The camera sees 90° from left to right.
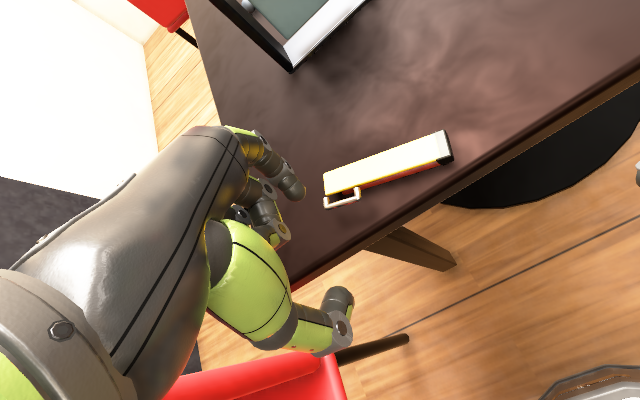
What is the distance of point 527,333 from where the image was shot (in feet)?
2.663

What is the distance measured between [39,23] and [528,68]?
2.657 m

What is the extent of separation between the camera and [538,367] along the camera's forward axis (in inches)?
30.85

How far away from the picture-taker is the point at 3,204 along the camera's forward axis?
116.0 cm

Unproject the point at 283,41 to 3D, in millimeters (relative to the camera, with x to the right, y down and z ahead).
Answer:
(-52, -228, 458)

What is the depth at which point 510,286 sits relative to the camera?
856 millimetres

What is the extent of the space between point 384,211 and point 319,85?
0.188 m

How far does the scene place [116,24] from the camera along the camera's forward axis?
250.5 cm

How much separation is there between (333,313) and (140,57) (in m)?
3.068

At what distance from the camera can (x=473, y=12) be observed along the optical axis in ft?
1.008

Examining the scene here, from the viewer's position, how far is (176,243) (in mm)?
81

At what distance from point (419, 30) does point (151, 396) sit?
1.227 feet

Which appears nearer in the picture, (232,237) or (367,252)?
(232,237)

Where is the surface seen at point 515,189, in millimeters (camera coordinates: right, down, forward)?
(542, -29, 885)

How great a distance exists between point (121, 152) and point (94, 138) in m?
0.145

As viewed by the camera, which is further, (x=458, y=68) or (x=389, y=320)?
(x=389, y=320)

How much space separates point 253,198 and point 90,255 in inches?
4.28

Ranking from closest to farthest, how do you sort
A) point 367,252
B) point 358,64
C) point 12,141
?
point 358,64 < point 367,252 < point 12,141

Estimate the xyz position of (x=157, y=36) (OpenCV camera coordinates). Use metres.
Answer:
(-1.314, -1.323, 2.582)

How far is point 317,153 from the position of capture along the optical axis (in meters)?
0.371

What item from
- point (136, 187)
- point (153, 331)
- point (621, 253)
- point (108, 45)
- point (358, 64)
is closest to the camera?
point (153, 331)

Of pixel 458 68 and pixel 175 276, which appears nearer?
pixel 175 276

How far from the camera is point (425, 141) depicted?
28.6cm
